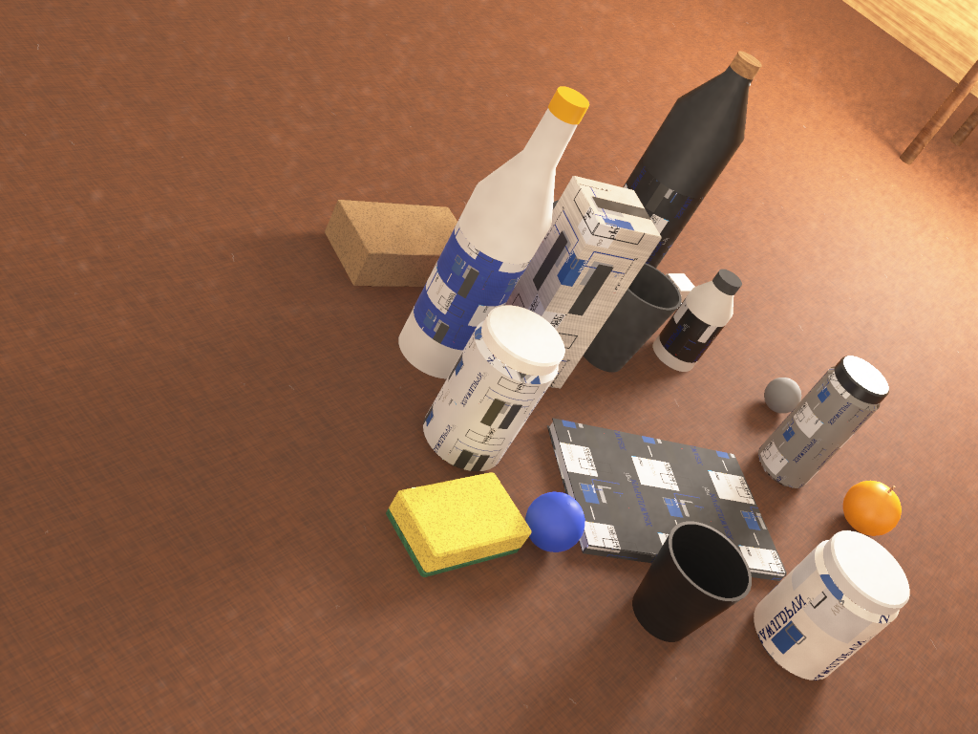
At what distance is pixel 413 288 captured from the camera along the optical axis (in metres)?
1.096

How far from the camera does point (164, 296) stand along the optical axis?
0.924 meters

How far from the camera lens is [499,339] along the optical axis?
0.848m

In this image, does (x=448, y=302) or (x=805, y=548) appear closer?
(x=448, y=302)

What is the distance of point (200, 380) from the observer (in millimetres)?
869

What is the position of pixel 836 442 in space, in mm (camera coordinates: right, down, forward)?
(363, 78, 1079)

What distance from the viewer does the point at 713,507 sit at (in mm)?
1028

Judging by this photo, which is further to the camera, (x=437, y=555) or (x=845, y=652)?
(x=845, y=652)

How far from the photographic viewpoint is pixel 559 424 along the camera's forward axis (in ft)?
3.334

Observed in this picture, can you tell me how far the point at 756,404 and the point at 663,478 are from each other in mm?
256

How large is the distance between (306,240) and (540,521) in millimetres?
406

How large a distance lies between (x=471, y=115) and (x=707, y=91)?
1.375ft

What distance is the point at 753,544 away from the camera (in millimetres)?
1013

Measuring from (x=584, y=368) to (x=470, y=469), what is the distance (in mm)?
253

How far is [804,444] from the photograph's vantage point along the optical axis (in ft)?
3.572

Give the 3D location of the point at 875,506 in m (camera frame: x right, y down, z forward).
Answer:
(0.409, 0.147, 1.093)

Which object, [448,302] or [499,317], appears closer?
[499,317]
